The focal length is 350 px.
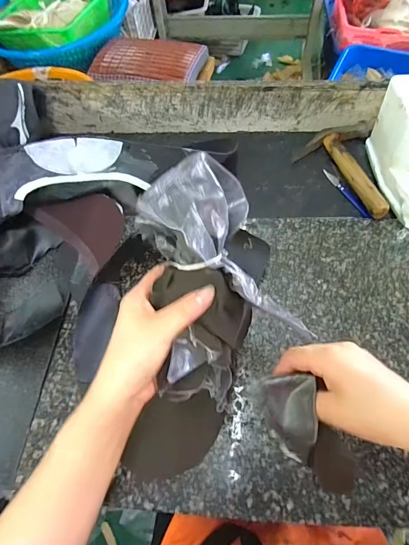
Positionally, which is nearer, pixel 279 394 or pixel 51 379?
pixel 279 394

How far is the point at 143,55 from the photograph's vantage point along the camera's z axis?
1.00 meters

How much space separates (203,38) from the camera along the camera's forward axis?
5.458ft

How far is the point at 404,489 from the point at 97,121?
2.183ft

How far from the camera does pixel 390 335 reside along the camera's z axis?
407 millimetres

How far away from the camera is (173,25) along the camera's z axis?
1.61 metres

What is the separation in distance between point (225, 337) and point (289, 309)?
0.481ft

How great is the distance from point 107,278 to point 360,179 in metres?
0.38

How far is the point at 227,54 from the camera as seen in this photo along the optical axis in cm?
174.5

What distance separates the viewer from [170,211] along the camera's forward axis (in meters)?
0.29

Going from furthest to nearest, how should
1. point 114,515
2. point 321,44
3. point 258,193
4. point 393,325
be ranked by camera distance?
point 321,44, point 114,515, point 258,193, point 393,325

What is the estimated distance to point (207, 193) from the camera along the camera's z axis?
29.8 centimetres

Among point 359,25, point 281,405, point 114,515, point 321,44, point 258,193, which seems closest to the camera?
point 281,405

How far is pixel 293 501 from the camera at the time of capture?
349 mm

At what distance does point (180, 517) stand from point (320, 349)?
1.026ft

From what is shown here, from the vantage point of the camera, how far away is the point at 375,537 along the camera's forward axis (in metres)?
0.44

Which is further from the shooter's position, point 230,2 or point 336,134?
point 230,2

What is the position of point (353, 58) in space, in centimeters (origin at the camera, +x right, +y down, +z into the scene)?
(52.2, -75.3, 114.4)

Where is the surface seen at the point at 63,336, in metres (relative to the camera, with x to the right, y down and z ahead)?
(-0.176, 0.078, 0.451)

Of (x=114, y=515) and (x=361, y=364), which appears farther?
(x=114, y=515)

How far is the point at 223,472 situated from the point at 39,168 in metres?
0.46

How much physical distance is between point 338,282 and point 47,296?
37.7 cm

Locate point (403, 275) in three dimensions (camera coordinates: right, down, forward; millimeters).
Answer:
(254, 3, 437)
